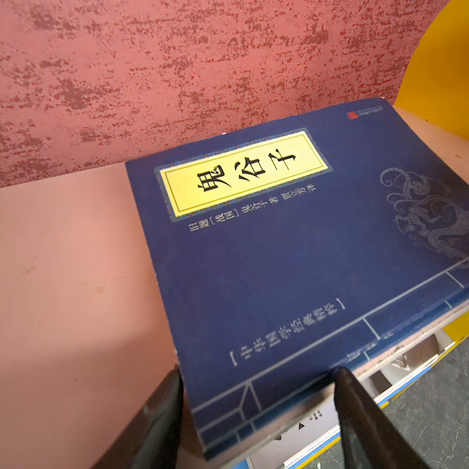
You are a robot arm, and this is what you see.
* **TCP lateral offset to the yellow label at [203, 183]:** 29 mm left
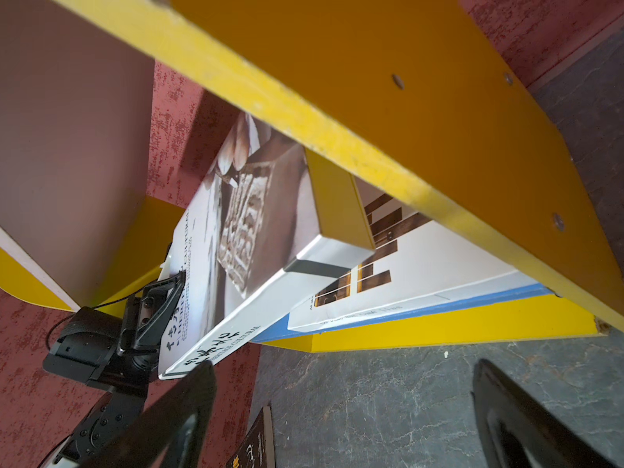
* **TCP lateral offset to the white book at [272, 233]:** 38 mm left
